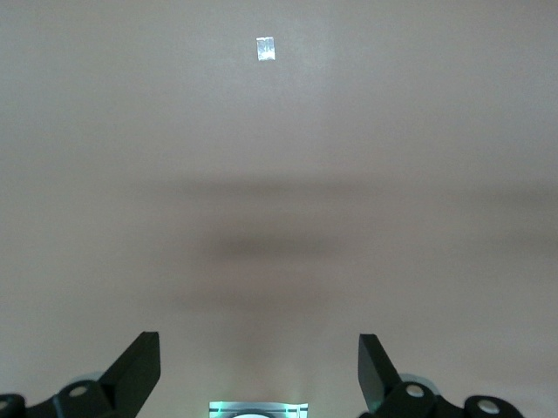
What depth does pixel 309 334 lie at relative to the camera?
624mm

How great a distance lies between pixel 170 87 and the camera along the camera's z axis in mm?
492

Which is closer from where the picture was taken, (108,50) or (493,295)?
(108,50)

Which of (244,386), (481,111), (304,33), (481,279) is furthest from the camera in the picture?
(244,386)

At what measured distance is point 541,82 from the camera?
0.497 metres

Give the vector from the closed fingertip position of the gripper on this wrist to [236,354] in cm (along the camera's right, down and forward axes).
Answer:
(-7.5, 20.6, 47.1)

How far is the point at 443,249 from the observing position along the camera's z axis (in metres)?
0.576

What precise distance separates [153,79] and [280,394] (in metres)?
0.610

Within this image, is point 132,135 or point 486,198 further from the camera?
point 486,198

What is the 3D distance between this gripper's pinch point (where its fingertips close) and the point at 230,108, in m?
0.408

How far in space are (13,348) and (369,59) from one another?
0.799m

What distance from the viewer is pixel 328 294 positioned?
23.61 inches

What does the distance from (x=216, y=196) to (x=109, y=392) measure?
442 mm

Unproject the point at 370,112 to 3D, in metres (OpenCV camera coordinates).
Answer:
(0.133, -0.151, 0.507)

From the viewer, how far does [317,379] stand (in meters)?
0.656

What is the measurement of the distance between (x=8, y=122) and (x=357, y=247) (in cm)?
57.7

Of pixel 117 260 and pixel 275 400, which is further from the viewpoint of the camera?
pixel 275 400

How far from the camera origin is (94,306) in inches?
23.65

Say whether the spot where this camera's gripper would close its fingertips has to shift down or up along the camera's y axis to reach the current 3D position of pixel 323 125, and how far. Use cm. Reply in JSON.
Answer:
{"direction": "up", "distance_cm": 19.4}

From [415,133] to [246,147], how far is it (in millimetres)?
261

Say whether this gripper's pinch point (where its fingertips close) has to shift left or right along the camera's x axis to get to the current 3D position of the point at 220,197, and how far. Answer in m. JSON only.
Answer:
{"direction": "left", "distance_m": 0.088}

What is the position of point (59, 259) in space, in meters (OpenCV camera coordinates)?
(-0.380, 0.081, 0.573)

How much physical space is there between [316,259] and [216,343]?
248 mm

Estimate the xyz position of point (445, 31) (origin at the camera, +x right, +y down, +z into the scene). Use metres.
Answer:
(0.233, -0.257, 0.475)

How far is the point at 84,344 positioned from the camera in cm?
62.5

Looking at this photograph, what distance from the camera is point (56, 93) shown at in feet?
1.615

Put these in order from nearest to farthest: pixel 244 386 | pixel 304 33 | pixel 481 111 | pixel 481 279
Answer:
pixel 304 33, pixel 481 111, pixel 481 279, pixel 244 386
